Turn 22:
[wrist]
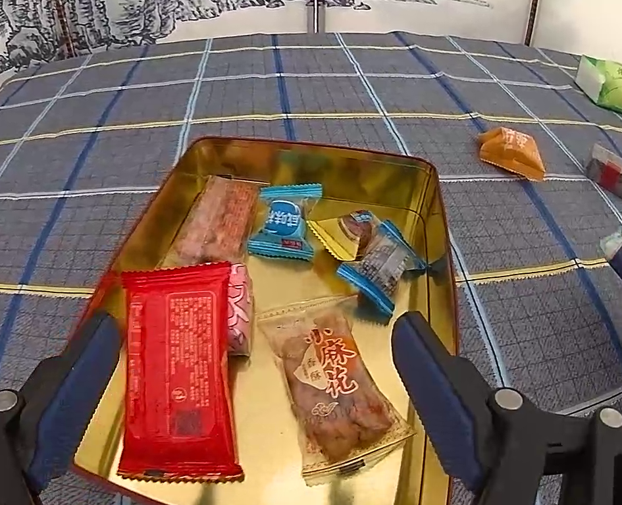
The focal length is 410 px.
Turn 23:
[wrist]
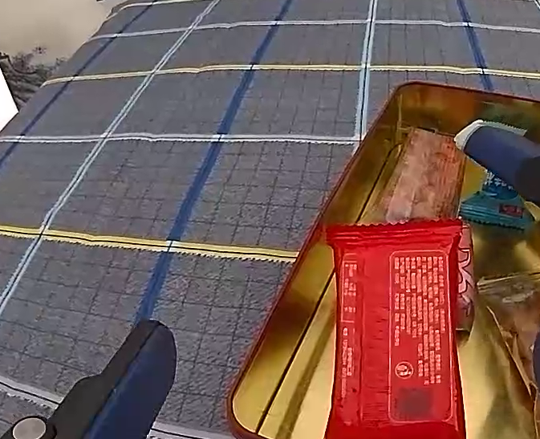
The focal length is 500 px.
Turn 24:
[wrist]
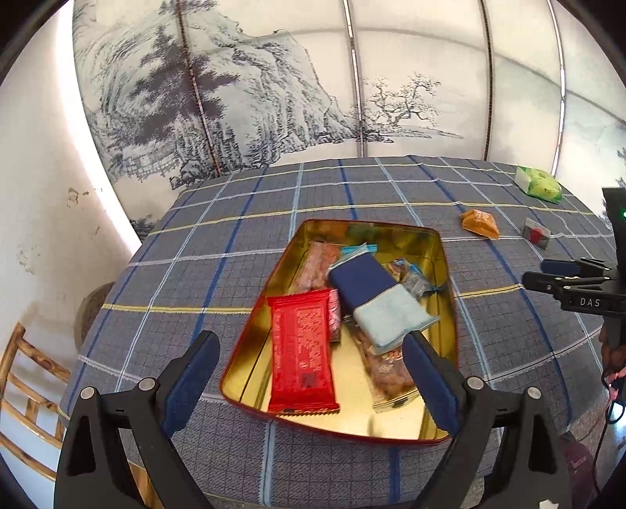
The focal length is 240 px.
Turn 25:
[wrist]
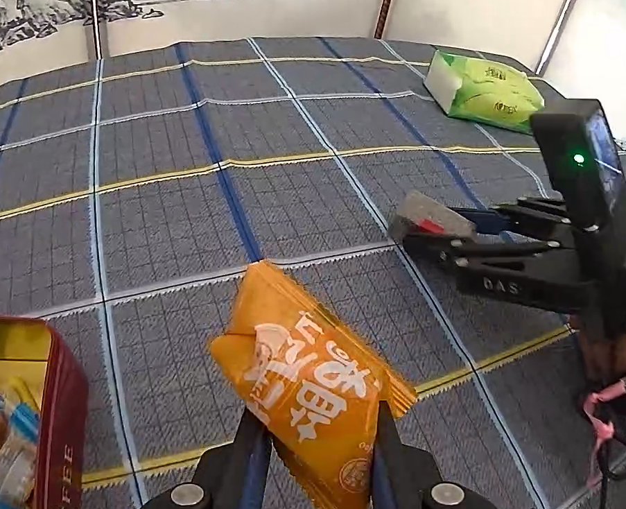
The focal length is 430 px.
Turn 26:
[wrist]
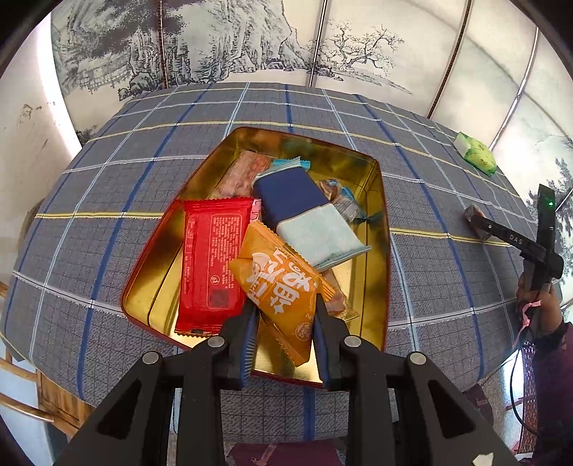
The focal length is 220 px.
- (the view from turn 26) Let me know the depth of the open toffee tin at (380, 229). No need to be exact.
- 19 centimetres
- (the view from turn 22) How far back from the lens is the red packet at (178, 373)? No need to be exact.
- 18 centimetres
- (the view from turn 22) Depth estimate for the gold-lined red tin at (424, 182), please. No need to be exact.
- 28 centimetres
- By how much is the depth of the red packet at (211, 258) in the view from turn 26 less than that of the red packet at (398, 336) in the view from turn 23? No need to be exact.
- 3 centimetres
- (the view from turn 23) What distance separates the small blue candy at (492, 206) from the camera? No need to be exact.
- 26 centimetres
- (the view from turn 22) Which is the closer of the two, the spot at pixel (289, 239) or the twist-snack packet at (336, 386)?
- the twist-snack packet at (336, 386)
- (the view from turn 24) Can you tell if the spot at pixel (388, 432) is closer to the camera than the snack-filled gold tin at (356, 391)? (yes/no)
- yes
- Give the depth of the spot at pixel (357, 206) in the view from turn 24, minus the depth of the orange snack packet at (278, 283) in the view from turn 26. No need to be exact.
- 33 centimetres
